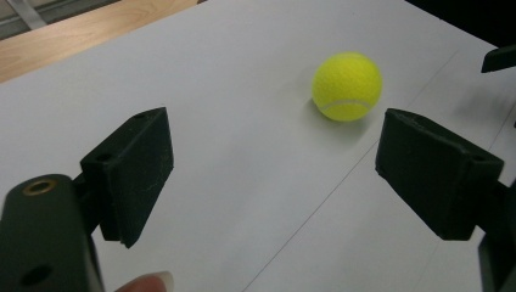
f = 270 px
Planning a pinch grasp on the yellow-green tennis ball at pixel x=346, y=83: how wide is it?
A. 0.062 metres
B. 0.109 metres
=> A
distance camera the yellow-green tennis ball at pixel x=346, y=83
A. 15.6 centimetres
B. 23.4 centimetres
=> B
